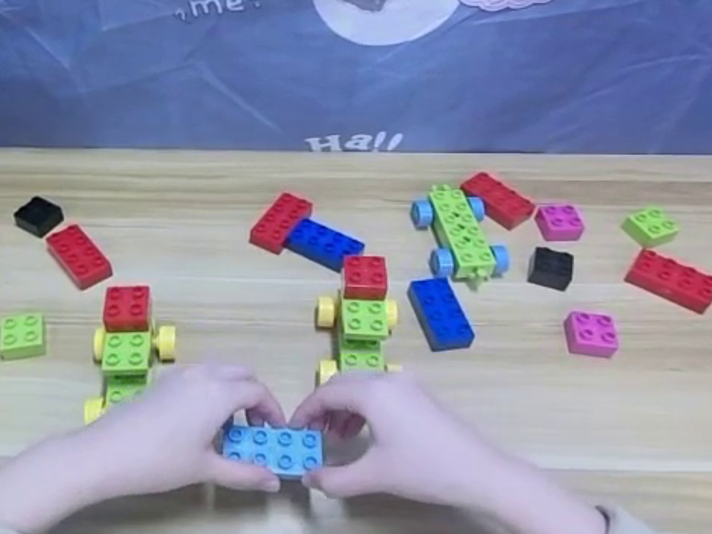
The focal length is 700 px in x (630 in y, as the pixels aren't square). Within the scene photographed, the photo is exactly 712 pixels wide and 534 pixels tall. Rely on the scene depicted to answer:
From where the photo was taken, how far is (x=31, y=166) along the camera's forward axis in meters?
0.66

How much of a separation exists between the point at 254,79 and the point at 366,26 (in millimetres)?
118

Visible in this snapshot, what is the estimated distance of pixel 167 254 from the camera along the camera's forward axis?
0.62m

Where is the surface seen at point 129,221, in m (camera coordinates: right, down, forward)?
(-0.209, -0.045, 0.633)

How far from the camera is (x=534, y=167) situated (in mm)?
739

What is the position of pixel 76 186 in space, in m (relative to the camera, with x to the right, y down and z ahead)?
(-0.269, -0.084, 0.647)

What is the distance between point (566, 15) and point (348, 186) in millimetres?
252

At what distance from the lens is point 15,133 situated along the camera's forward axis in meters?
0.66

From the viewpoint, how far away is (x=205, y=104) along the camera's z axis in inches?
25.95

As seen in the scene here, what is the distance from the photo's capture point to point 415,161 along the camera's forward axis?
2.380ft

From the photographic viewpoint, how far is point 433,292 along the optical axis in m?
0.61

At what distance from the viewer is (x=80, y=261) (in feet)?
1.91

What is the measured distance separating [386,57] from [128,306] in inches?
13.01

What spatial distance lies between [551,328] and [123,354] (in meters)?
0.34

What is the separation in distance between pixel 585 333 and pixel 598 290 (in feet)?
0.21

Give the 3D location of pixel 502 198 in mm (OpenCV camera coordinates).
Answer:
(134, -72, 683)

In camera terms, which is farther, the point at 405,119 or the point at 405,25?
the point at 405,119

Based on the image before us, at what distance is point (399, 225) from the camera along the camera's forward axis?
667 millimetres

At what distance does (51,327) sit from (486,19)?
18.29 inches
